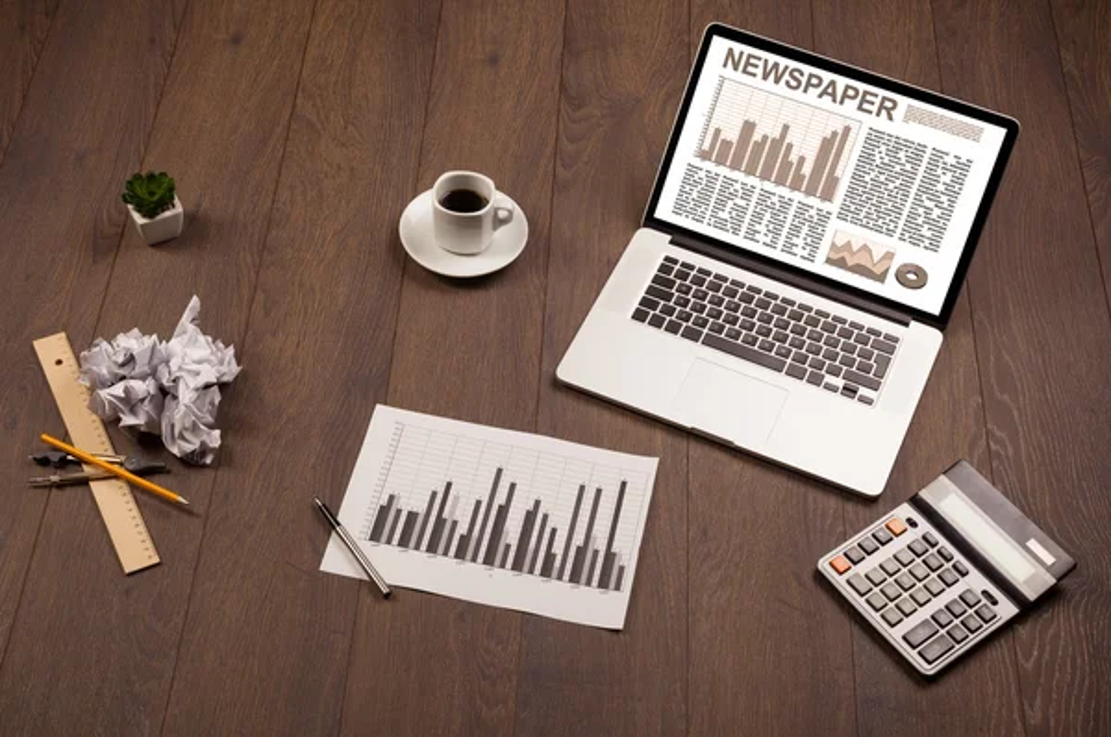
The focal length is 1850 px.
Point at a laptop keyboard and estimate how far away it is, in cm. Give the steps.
Position in the image: (767, 330)
Endpoints: (645, 289), (886, 371)
Size in the image = sqrt((886 - 645)**2 + (371 - 289)**2) = 255 px
True size ~ 27.5 cm
Depth = focal length * true size / size in the image = 1850 * 27.5 / 255 = 199.5 cm
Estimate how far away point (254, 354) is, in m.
1.976
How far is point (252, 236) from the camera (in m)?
2.074
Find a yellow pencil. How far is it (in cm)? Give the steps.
Position in the image: (113, 469)
Endpoints: (39, 436), (187, 502)
Size in the image = sqrt((187 - 39)**2 + (502 - 436)**2) = 162 px
True size ~ 16.4 cm
Depth = focal length * true size / size in the image = 1850 * 16.4 / 162 = 187.3 cm
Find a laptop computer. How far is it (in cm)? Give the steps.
Position in the image: (797, 258)
Endpoints: (704, 432), (889, 80)
Size in the image = sqrt((889 - 704)**2 + (432 - 80)**2) = 398 px
True size ~ 43.1 cm
Depth = focal length * true size / size in the image = 1850 * 43.1 / 398 = 200.3 cm
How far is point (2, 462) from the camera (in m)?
1.883
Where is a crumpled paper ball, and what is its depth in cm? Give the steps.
Position in the image: (163, 384)
Endpoints: (82, 354), (217, 404)
Size in the image = sqrt((217 - 82)**2 + (404 - 354)**2) = 144 px
True size ~ 14.7 cm
Depth = focal length * true size / size in the image = 1850 * 14.7 / 144 = 188.9 cm
